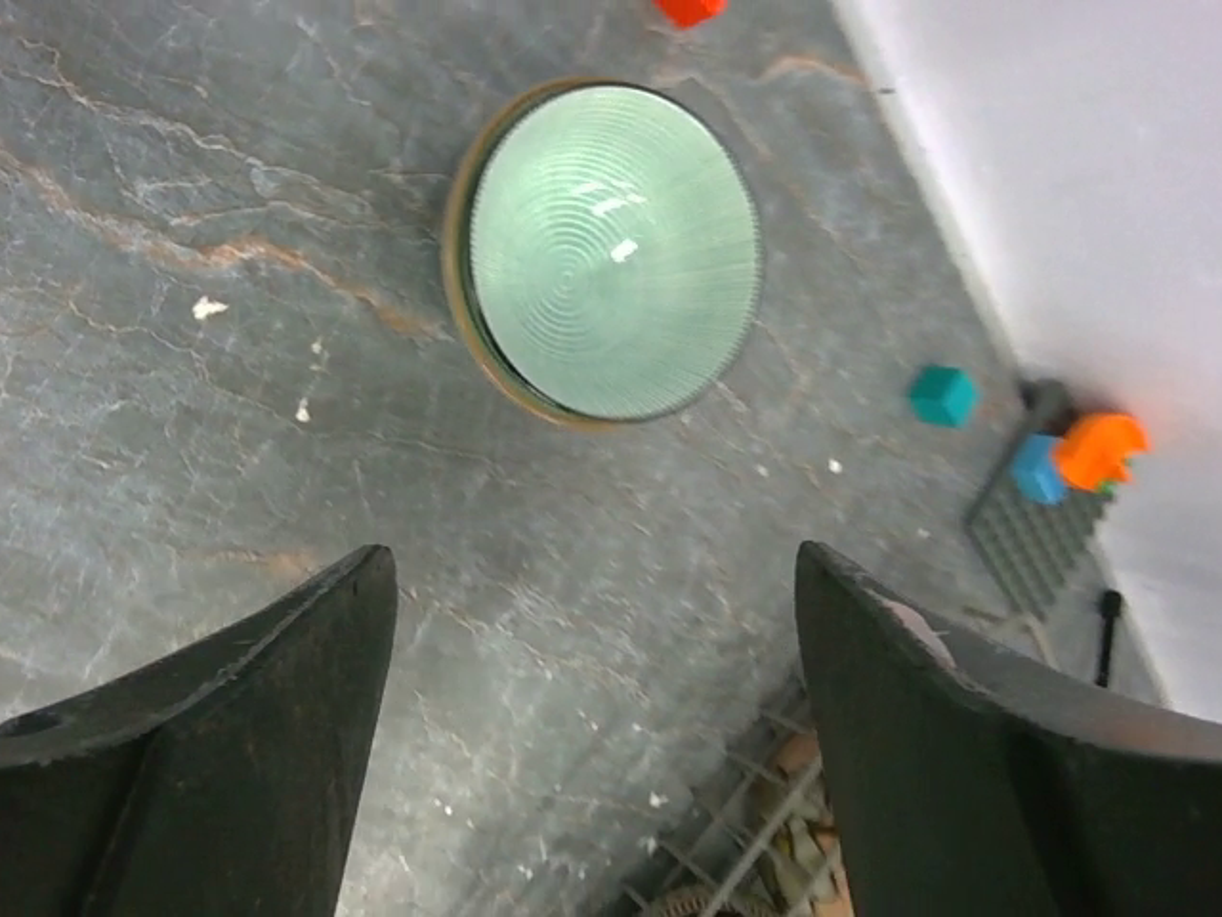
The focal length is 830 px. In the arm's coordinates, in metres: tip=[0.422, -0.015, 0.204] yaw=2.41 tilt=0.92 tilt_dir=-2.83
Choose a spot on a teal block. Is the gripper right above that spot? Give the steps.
Teal block: pixel (946, 390)
Going straight down, the gripper lands at: (314, 459)
Offset right in the image ≈ 0.345 m
Offset up in the image ≈ 0.018 m
Image right, in the arm's axes = (cos(yaw), sin(yaw)) = (cos(2.41), sin(2.41)) = (-0.744, 0.668)
Image up, in the arm's axes = (-sin(yaw), cos(yaw)) = (-0.668, -0.744)
Move = offset right · image right + offset up · image up = 0.345 · (-0.744, 0.668) + 0.018 · (-0.668, -0.744) = (-0.269, 0.217) m
Goal = tip + move = (0.422, -0.015) + (-0.269, 0.217) = (0.153, 0.202) m
Length of the move = √((-0.269)² + 0.217²) = 0.346 m
Lined up (within 0.02 m)? 0.346 ≥ 0.02, so no
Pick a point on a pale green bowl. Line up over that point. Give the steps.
Pale green bowl: pixel (604, 253)
Going straight down, the gripper lands at: (314, 459)
Offset right in the image ≈ 0.090 m
Offset up in the image ≈ 0.074 m
Image right, in the arm's axes = (cos(yaw), sin(yaw)) = (cos(2.41), sin(2.41)) = (-0.744, 0.668)
Image up, in the arm's axes = (-sin(yaw), cos(yaw)) = (-0.668, -0.744)
Move = offset right · image right + offset up · image up = 0.090 · (-0.744, 0.668) + 0.074 · (-0.668, -0.744) = (-0.116, 0.005) m
Goal = tip + move = (0.422, -0.015) + (-0.116, 0.005) = (0.306, -0.010) m
Length of the move = √((-0.116)² + 0.005²) = 0.116 m
Lined up already (within 0.02 m)? 0.116 ≥ 0.02, so no
